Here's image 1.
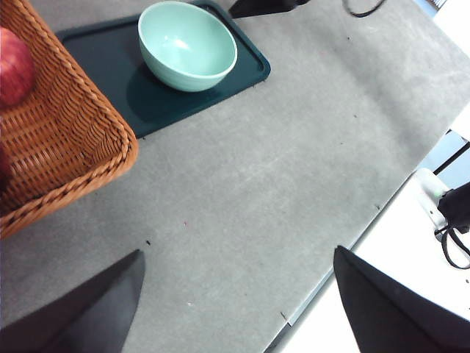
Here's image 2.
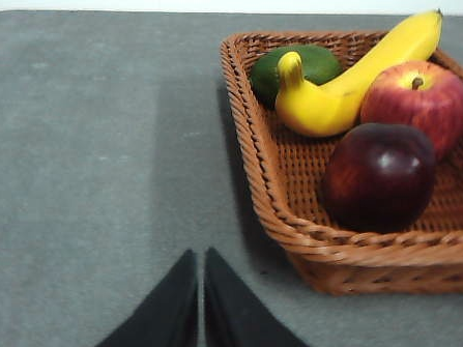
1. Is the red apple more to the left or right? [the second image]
right
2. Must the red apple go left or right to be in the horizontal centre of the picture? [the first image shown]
right
